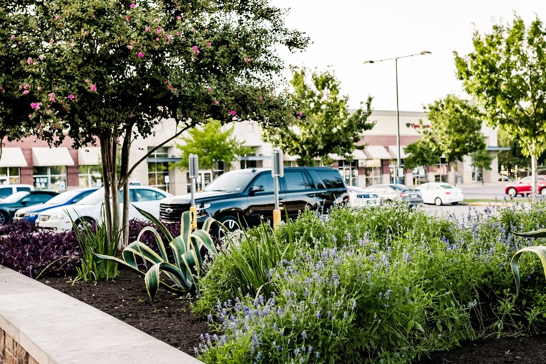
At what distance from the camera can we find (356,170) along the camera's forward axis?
6005cm

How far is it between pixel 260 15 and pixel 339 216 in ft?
15.7

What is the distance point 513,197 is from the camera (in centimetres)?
771

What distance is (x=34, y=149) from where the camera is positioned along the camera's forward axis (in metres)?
47.5

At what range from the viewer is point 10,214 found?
2555 centimetres

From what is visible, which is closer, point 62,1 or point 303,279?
point 303,279

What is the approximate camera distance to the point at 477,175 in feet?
254

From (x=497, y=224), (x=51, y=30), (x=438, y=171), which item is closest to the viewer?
(x=497, y=224)

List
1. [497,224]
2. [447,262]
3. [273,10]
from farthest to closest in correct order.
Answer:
1. [273,10]
2. [497,224]
3. [447,262]

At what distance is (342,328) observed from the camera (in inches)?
156

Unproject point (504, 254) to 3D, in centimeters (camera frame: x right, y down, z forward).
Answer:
(185, 58, 543)

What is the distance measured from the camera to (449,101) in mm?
49631

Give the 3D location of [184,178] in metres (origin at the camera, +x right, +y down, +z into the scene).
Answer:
(-6.98, -0.28, 54.45)

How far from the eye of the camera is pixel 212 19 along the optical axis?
402 inches

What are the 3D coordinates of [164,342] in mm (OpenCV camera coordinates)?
(-786, 1164, 5016)

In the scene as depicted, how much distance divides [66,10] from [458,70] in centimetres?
1968

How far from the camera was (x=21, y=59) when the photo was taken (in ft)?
31.4

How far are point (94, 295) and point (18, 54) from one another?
4.27 metres

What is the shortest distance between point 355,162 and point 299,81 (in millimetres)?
26878

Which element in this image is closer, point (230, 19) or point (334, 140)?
point (230, 19)

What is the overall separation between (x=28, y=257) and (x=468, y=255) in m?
5.64

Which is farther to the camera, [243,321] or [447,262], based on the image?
[447,262]

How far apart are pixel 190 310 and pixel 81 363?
196cm
